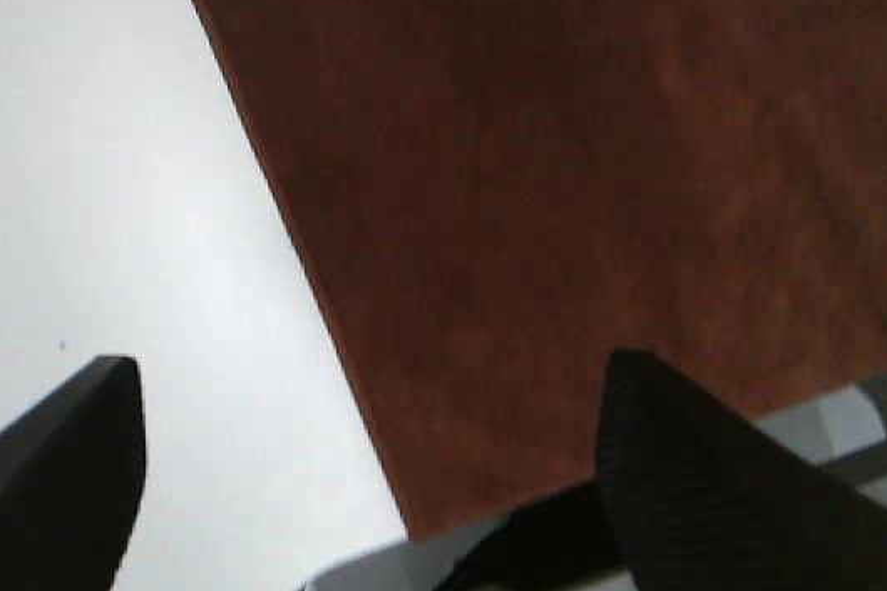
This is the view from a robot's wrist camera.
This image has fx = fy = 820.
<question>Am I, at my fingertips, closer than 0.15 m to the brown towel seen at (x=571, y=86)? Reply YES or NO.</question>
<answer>NO</answer>
